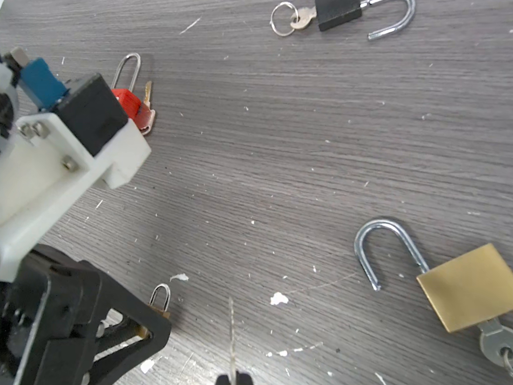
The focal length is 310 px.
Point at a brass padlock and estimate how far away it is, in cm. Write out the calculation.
Position in the image: (473, 288)
Edge pixels: (442, 322), (492, 244)
Size in pixels = √((492 − 442)² + (322 − 244)²) = 93 px
True size ≈ 4.1 cm
Depth = focal length × true size ÷ size in pixels = 310 × 4.1 ÷ 93 = 13.7 cm
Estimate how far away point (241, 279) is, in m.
0.205
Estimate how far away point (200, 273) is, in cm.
22.0
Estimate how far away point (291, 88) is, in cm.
22.6
